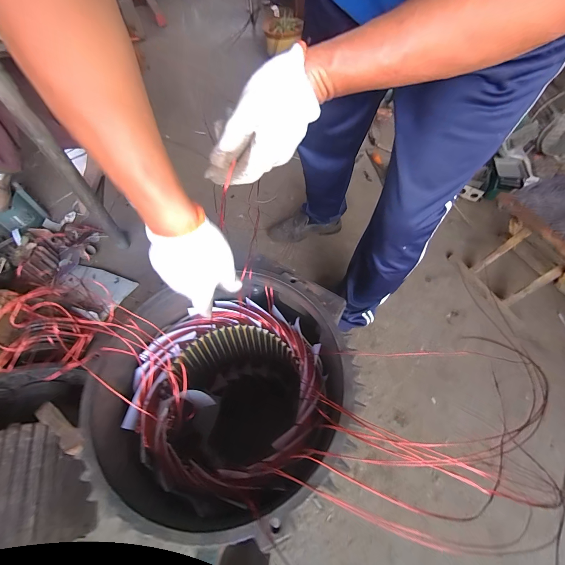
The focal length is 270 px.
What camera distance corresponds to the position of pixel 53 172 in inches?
49.17

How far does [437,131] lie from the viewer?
0.376 m

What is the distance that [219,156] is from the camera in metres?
0.289

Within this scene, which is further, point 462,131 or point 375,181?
point 375,181

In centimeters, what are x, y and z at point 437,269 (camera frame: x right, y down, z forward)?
(54.9, -4.6, 97.9)

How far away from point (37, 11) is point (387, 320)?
0.921 metres

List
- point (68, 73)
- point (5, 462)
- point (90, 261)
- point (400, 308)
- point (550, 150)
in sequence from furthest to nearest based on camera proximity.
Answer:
point (550, 150), point (90, 261), point (400, 308), point (5, 462), point (68, 73)

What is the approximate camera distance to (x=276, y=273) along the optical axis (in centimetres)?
46.9

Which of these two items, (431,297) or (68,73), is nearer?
(68,73)

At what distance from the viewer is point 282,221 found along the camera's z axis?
3.551ft

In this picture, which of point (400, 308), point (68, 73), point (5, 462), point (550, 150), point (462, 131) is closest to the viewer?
point (68, 73)

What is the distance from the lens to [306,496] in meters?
0.290

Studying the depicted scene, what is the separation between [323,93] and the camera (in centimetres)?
27.5

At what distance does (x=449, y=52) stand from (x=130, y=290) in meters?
1.018

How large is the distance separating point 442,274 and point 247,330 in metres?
0.766

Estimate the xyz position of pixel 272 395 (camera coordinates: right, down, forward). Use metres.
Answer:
(-0.027, 0.287, 0.702)

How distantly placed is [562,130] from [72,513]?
77.77 inches

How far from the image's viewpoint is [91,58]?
8.39 inches

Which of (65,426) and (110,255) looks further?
(110,255)

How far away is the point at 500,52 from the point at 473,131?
129 millimetres

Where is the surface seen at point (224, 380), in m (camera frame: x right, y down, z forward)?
(-0.155, 0.262, 0.738)

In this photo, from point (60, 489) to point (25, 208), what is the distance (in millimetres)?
1068

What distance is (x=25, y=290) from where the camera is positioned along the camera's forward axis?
91.5cm
